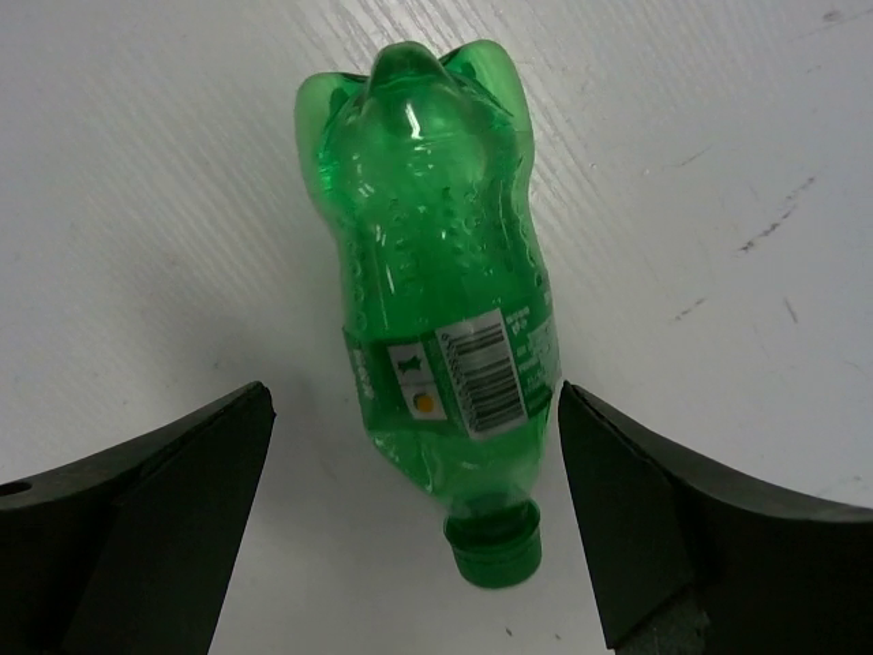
Prompt: How wide is the green bottle, for grasping purposes? Reply in plain English.
Response: I'd estimate 2.2 inches.

